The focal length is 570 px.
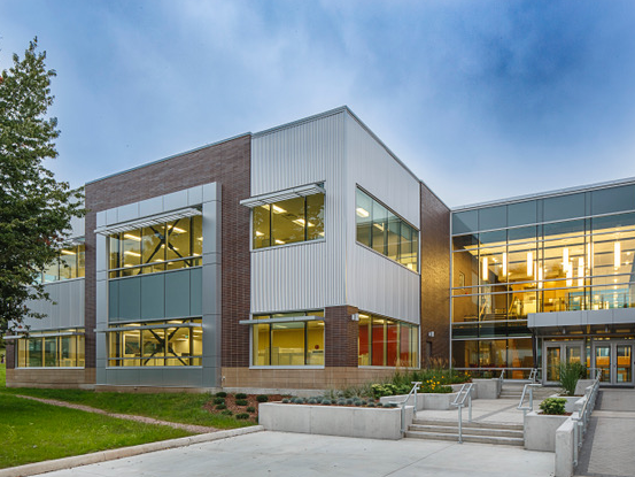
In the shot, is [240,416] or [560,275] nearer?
[240,416]

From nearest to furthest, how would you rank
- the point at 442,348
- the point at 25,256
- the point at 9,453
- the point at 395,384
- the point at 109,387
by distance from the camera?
the point at 9,453 → the point at 25,256 → the point at 395,384 → the point at 109,387 → the point at 442,348

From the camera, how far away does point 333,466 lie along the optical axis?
10368 millimetres

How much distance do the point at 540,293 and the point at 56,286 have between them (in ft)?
79.2

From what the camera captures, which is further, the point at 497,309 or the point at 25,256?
the point at 497,309

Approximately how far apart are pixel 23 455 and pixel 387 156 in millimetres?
17480

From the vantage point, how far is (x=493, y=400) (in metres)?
21.3

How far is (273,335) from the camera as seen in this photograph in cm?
2087

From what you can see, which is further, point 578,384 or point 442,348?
point 442,348

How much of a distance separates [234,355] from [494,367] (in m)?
14.0

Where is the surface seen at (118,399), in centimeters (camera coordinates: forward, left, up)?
(2159, 755, -611)

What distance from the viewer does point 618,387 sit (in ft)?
81.6

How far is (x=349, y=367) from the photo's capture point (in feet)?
63.1

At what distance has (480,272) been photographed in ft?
98.4

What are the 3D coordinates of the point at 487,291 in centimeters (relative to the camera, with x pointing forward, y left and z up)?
(2951, -882, -274)

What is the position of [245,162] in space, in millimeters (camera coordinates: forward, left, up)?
(22528, 2871, 3004)

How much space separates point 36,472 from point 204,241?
44.5 feet

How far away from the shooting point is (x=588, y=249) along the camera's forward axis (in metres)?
27.0

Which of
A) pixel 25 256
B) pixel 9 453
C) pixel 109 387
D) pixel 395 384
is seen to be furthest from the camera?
pixel 109 387

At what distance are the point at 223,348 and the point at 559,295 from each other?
644 inches

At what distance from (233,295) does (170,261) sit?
11.9ft

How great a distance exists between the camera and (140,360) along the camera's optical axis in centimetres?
2371

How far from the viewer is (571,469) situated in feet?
29.8
